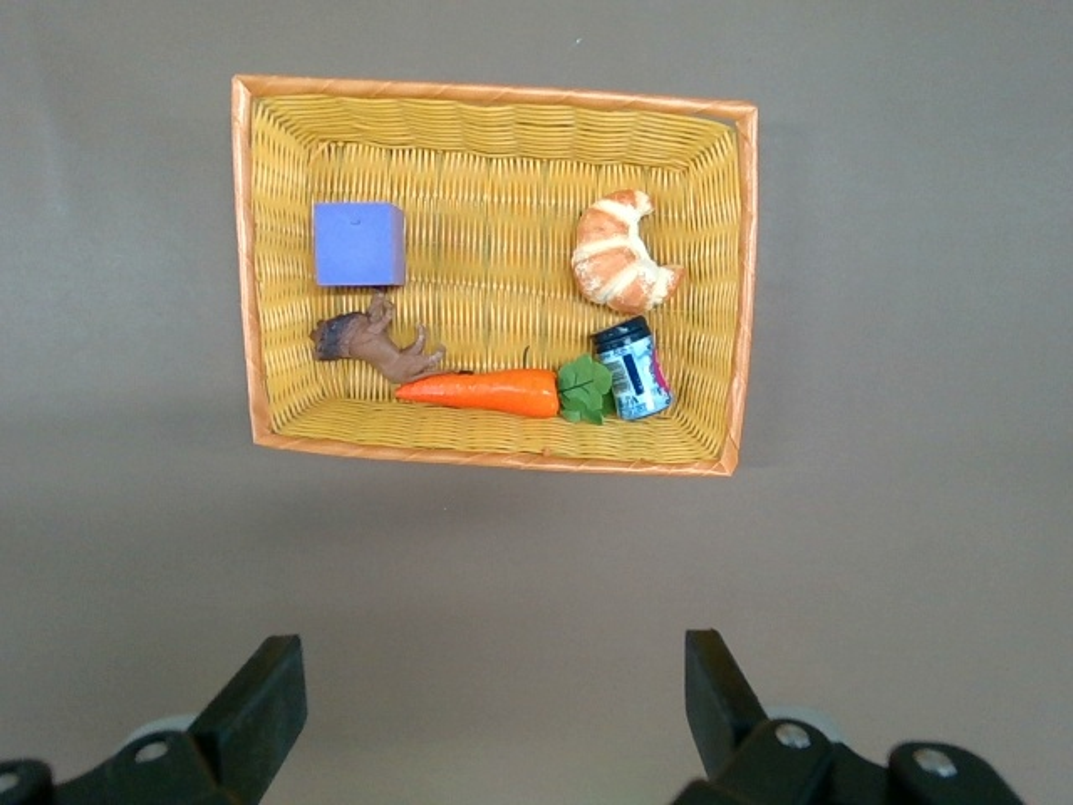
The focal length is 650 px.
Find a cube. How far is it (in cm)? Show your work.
Location: (359, 247)
Edge pixels: (314, 244), (403, 244)
Size in the image = 403 - 314 = 89 px
Actual size ≈ 6.7 cm
Distance = focal length · actual size / size in the image = 650 · 6.7 / 89 = 48.9 cm
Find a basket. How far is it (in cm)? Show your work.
Location: (493, 168)
Edge pixels: (240, 265), (751, 288)
Size in the image = √((751 - 240)² + (288 - 265)²) = 512 px
Actual size ≈ 39.3 cm
Distance = focal length · actual size / size in the image = 650 · 39.3 / 512 = 49.9 cm
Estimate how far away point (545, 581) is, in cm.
60.3
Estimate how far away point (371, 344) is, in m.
0.544
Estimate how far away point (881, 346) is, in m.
0.566
